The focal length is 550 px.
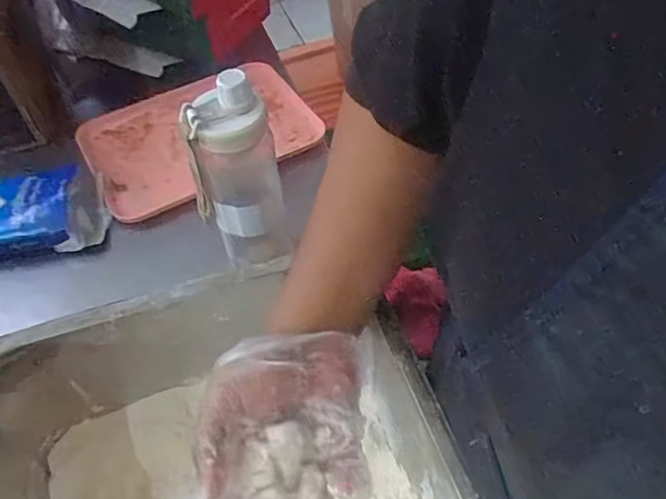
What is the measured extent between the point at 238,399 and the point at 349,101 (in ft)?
0.71

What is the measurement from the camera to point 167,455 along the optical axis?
489 mm

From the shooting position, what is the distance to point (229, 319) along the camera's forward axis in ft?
1.53

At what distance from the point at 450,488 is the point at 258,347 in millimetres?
153

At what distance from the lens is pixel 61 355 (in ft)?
1.41

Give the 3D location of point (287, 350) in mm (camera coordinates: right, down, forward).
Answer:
(-29, 64, 345)

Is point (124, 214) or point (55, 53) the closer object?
point (124, 214)

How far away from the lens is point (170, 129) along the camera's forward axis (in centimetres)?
77.0

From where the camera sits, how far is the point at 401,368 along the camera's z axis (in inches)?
15.42

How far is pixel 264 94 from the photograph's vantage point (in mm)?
808

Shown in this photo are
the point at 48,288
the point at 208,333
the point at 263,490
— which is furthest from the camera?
the point at 48,288

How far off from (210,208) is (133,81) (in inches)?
18.08

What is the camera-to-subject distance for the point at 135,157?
29.22 inches

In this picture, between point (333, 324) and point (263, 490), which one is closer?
point (263, 490)

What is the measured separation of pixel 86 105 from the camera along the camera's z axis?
2.936 feet

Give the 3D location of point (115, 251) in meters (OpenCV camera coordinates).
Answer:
(-0.256, 0.002, 0.649)

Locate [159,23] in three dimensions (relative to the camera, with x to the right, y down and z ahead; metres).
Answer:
(-0.252, -0.330, 0.800)

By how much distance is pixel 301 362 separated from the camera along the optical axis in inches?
13.73

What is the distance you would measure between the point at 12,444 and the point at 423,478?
339 millimetres

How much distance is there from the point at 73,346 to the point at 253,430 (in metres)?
0.18

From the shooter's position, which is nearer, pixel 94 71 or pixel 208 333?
pixel 208 333

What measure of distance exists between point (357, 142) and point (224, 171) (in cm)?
16.3

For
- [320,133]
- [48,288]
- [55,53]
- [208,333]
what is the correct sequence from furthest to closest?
[55,53]
[320,133]
[48,288]
[208,333]
